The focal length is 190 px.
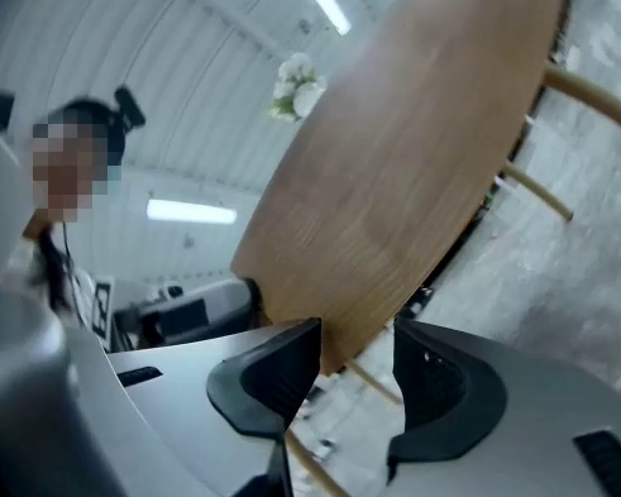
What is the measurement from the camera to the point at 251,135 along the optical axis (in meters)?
2.375

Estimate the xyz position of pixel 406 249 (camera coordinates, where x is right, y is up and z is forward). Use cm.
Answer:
(4.9, -0.1, 9.0)

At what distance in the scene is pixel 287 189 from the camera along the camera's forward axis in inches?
5.00

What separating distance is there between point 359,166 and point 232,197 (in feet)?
10.434

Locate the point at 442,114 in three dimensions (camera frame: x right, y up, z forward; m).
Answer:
(0.065, 0.069, 0.069)

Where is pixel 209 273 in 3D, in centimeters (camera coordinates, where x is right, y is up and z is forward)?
(-203.4, -52.3, 378.1)

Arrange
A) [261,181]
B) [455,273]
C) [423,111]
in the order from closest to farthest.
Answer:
[423,111] → [455,273] → [261,181]

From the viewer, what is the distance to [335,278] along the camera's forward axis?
114 mm

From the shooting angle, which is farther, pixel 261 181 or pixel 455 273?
pixel 261 181

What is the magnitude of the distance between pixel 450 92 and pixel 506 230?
1.168m

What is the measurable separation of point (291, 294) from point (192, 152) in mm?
2672

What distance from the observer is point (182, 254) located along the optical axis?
3.013 meters

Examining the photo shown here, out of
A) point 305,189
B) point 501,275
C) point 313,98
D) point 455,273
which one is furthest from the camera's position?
point 455,273

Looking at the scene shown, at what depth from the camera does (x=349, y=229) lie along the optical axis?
0.100 metres

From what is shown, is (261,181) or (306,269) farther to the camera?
(261,181)

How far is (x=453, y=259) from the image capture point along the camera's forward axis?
1513 mm

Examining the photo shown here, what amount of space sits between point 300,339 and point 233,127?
2.762 meters

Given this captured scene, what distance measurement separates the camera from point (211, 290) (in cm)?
12.8

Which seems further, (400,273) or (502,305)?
(502,305)

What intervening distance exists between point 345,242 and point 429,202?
0.049 meters

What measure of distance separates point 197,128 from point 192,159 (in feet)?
1.292

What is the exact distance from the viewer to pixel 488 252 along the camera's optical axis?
792mm

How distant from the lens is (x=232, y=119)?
6.734 ft
